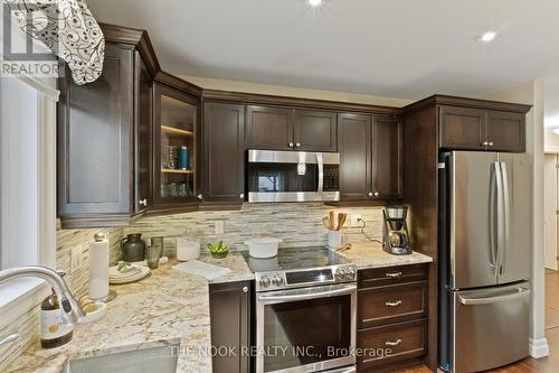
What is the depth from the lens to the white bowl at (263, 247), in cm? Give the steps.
Edges: (244, 242), (281, 240)
Actual size across the line of sight ≈ 31.9 cm
Apparent size = √((281 - 244)² + (242 - 240)²) = 37 px
Focal length ≈ 270 px
Depth = focal length × actual size / apparent size = 270 × 31.9 / 37 = 232.8 cm
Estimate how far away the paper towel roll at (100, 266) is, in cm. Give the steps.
Edges: (99, 233), (98, 300)
Actual size across the line of sight ≈ 35.8 cm
Apparent size = √((99 - 98)² + (300 - 233)²) = 67 px
Depth = focal length × actual size / apparent size = 270 × 35.8 / 67 = 144.3 cm
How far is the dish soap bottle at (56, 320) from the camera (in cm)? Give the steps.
Edges: (53, 290), (52, 348)
Actual size across the line of sight ≈ 22.5 cm
Apparent size = √((53 - 52)² + (348 - 290)²) = 58 px
Depth = focal length × actual size / apparent size = 270 × 22.5 / 58 = 104.7 cm
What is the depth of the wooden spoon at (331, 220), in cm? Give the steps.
Edges: (331, 210), (331, 229)
Actual size across the line of sight ≈ 19.3 cm
Apparent size = 229 - 210 = 19 px
Depth = focal length × actual size / apparent size = 270 × 19.3 / 19 = 274.3 cm
